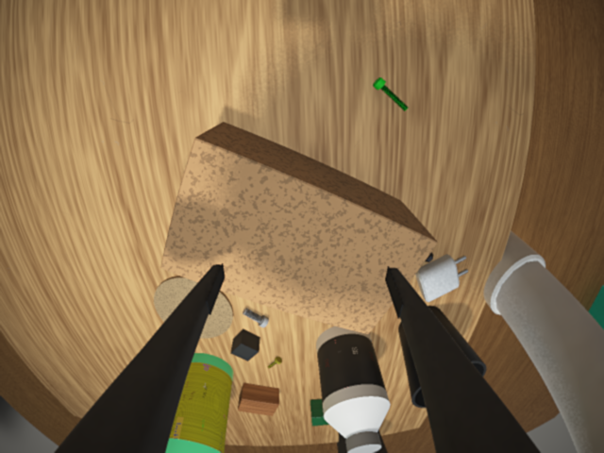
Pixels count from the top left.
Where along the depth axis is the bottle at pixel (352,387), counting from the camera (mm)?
Around 228 millimetres.
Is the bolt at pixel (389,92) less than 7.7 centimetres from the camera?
No
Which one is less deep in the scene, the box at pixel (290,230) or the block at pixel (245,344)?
The box, by the look of it.
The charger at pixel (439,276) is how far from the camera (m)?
Maybe 0.252 metres.
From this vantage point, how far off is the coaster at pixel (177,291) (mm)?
265 millimetres, roughly.
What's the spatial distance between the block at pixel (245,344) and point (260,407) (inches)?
My estimate is 5.1 inches.
